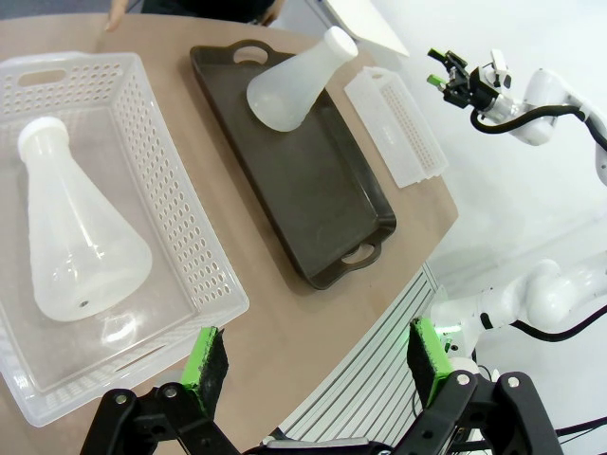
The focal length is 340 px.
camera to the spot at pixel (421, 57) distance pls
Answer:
Looks like 144.3 cm.
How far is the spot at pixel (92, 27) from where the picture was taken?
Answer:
Estimated at 34.2 cm.
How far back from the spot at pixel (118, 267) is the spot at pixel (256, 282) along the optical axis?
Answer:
Close to 17.7 cm.
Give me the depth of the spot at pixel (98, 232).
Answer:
About 22.7 cm from the camera.
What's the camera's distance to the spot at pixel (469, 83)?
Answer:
64.8 cm from the camera.
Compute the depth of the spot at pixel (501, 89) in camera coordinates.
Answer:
The camera is 63.0 cm from the spot at pixel (501, 89).
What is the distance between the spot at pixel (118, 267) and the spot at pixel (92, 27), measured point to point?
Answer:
Best guess: 35.9 cm.
